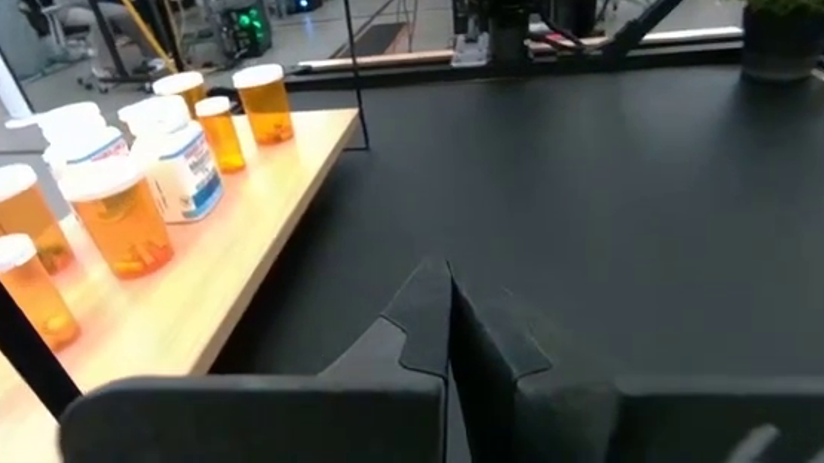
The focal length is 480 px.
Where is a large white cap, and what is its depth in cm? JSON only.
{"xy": [265, 74], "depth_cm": 44.5}
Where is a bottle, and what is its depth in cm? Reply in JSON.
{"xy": [172, 153], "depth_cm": 32.7}
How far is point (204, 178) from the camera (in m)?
0.35
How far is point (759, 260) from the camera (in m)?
0.31
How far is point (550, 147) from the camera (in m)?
0.48
